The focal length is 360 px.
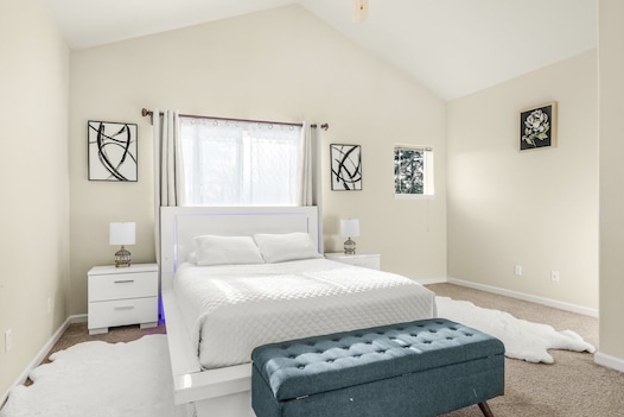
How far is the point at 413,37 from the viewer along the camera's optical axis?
449 cm

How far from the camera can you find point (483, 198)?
5.00 metres

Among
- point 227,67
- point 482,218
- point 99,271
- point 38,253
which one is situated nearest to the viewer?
point 38,253

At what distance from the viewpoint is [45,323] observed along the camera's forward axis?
2.78 m

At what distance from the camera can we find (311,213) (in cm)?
438

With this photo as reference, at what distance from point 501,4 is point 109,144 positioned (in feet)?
13.7

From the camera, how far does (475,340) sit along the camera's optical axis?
6.27 ft

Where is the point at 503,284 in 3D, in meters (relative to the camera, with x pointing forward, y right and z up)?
(4.74, 2.46, -0.98)

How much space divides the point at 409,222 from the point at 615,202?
2.72 metres

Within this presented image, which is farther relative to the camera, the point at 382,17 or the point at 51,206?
the point at 382,17

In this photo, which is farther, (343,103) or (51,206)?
(343,103)

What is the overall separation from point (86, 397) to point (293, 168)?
3099 mm

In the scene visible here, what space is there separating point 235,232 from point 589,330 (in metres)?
3.54

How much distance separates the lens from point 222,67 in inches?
163

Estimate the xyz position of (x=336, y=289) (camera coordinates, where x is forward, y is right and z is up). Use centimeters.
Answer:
(231, 15, -52)

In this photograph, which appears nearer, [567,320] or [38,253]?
[38,253]

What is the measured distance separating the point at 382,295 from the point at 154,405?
1511mm

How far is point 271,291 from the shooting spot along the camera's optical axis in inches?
88.2

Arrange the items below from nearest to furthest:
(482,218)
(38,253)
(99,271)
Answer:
(38,253), (99,271), (482,218)

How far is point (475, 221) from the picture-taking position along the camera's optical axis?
5.12m

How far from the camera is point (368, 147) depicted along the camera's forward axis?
16.4 feet

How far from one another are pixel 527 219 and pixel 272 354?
156 inches

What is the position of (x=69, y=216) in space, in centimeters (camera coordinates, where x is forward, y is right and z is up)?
(351, -245, -8)
